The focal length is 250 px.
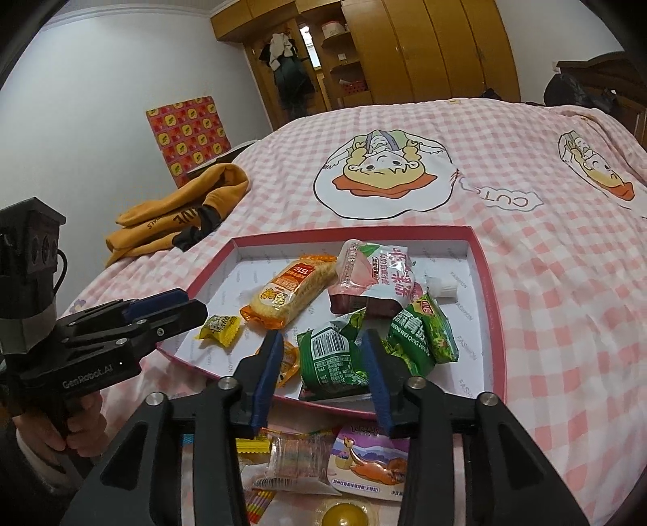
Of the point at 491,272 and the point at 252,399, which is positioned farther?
the point at 491,272

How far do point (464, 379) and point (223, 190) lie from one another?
20.84 inches

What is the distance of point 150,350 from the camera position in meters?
0.115

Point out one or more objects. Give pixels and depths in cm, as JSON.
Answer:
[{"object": "dark green packet", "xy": [334, 358], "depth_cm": 13.6}]

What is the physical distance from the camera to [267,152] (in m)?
0.625

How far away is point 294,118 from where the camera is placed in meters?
2.689

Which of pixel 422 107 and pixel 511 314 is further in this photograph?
pixel 422 107

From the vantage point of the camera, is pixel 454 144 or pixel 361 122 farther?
pixel 361 122

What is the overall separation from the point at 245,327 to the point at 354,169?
37.9cm

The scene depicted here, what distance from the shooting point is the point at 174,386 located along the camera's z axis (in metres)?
0.187

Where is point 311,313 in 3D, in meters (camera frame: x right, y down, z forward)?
(-0.011, 0.036, 0.216)

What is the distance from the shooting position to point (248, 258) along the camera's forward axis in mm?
317

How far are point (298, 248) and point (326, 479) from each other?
0.766 ft

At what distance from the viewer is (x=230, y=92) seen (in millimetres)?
2161

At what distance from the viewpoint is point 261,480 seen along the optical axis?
0.102 meters

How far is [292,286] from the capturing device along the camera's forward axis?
0.217 m

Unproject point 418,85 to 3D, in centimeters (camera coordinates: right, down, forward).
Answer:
(92.5, -183.4, 180.7)

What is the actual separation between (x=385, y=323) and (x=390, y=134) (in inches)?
19.86
